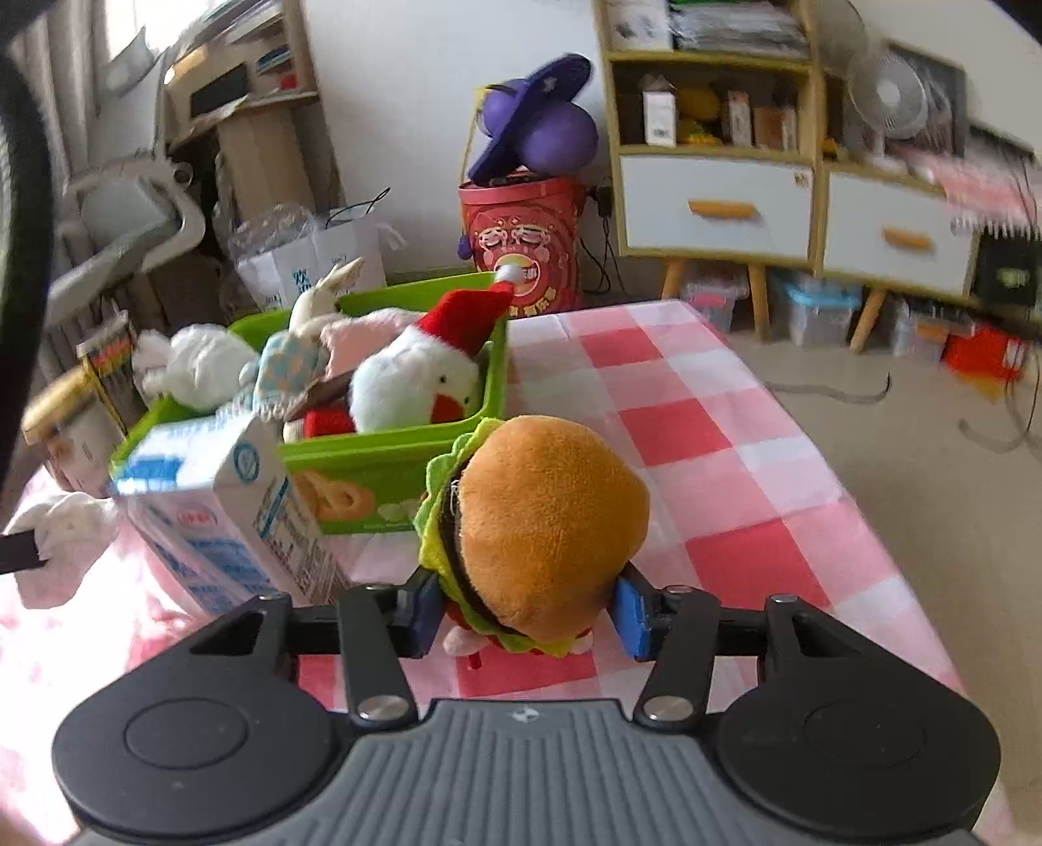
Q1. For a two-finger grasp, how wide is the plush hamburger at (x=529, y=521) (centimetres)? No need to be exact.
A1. 6 centimetres

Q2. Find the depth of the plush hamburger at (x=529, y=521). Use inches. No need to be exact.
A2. 4 inches

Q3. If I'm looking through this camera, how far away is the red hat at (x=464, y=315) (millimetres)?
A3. 247 millimetres

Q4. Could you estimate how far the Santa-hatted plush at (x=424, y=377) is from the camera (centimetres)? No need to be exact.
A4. 22 centimetres

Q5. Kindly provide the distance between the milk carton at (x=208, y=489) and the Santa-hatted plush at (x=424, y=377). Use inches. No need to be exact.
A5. 4 inches

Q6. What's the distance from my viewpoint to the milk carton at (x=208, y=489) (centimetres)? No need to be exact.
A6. 13 centimetres

